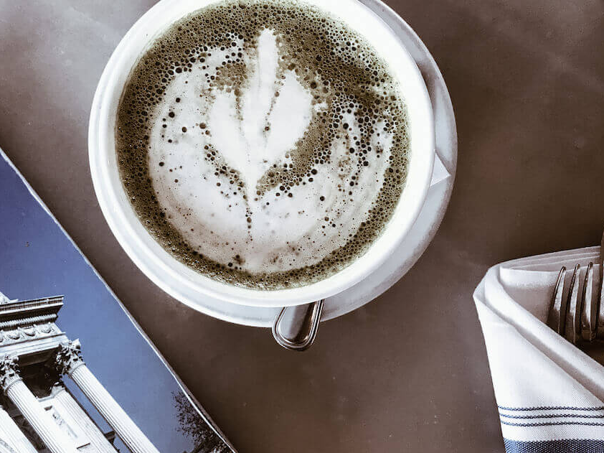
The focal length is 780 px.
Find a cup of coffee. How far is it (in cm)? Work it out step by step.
Position in the image: (260, 140)
Endpoints: (89, 151), (432, 130)
Apparent span = sqrt((432 - 89)^2 + (151 - 130)^2) = 344 px
Real span ≈ 11.8 cm
Depth = focal length * real span / apparent span = 780 * 11.8 / 344 = 26.8 cm
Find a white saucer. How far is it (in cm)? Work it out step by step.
Position in the image: (433, 194)
Endpoints: (338, 316), (402, 21)
Apparent span = sqrt((402 - 338)^2 + (316 - 21)^2) = 302 px
Real span ≈ 11.0 cm
Depth = focal length * real span / apparent span = 780 * 11.0 / 302 = 28.4 cm
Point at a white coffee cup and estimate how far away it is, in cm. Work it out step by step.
Position in the image: (107, 153)
Endpoints: (97, 192), (422, 79)
Apparent span = sqrt((422 - 97)^2 + (192 - 79)^2) = 344 px
Real span ≈ 11.5 cm
Depth = focal length * real span / apparent span = 780 * 11.5 / 344 = 26.1 cm
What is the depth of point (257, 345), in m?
0.31
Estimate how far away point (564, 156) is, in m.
0.31
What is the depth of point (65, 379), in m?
0.30
